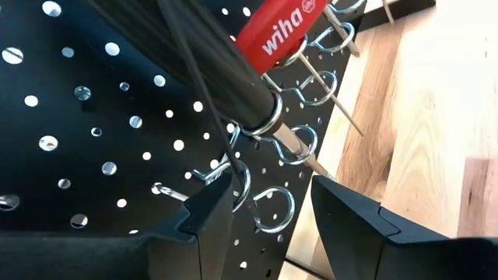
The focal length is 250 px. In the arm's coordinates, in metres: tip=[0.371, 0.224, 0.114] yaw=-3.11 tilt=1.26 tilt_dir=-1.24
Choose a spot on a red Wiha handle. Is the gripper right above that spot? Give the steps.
Red Wiha handle: pixel (272, 39)
Where the gripper would land: (378, 255)
Offset right in the picture: about 0.028 m (as if seen from straight overhead; perspective puts the point's pixel left of the landing spot)
Offset up in the picture: about 0.060 m
Picture right, in the arm's axes = (cos(yaw), sin(yaw)) = (cos(-3.11), sin(-3.11)) = (-1.000, -0.032)
Picture up, in the arm's axes = (-sin(yaw), cos(yaw)) = (0.032, -1.000)
Move = offset right * picture right + offset up * picture up = 0.028 * (-1.000, -0.032) + 0.060 * (0.032, -1.000) = (-0.026, -0.061) m
New position = tip + move = (0.371, 0.224) + (-0.026, -0.061) = (0.345, 0.163) m
Distance to move = sqrt((-0.026)^2 + (-0.061)^2) = 0.066 m
Lined up (within 0.02 m)? 0.066 >= 0.02, so no
